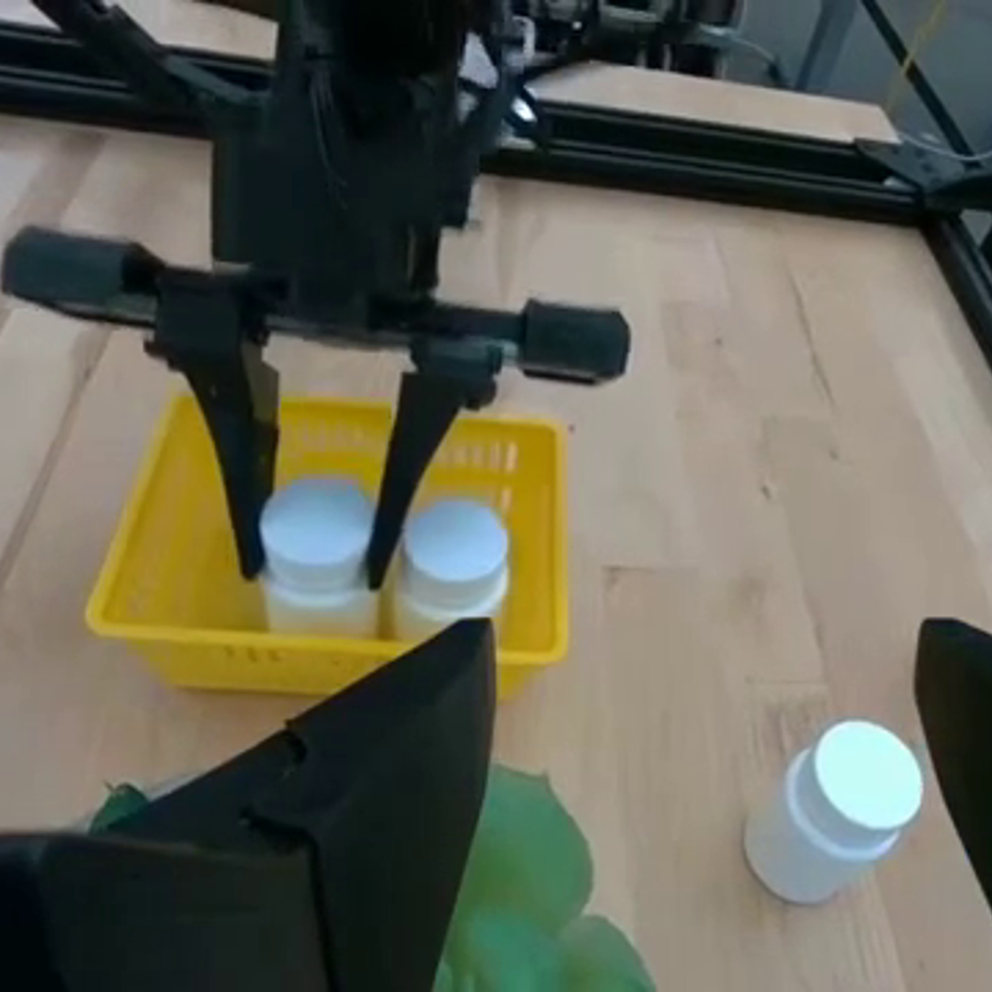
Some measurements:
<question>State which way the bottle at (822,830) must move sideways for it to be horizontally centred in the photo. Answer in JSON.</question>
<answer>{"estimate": "left"}</answer>
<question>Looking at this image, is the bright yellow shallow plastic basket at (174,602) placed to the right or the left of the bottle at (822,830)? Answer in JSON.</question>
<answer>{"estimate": "left"}</answer>
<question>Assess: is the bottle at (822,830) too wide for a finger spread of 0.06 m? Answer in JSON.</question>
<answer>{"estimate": false}</answer>
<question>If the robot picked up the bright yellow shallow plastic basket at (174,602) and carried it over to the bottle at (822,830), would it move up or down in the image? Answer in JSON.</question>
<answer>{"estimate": "down"}</answer>
